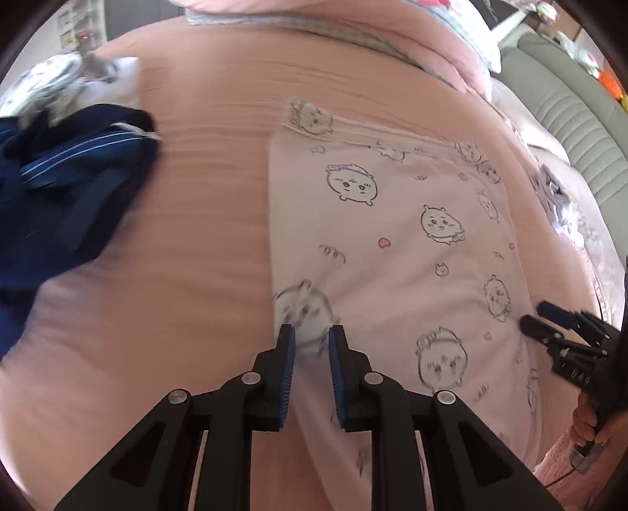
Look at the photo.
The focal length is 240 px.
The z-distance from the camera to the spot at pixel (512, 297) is 16.4cm.
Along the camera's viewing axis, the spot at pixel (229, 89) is 19.7cm out.
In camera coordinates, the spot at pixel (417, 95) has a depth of 29.0cm.
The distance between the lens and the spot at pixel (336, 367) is 8.9cm.
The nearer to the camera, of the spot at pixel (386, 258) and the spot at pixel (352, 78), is the spot at pixel (386, 258).
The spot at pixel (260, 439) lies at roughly 9.6cm from the camera.
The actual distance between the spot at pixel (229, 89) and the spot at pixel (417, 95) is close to 28.8cm.
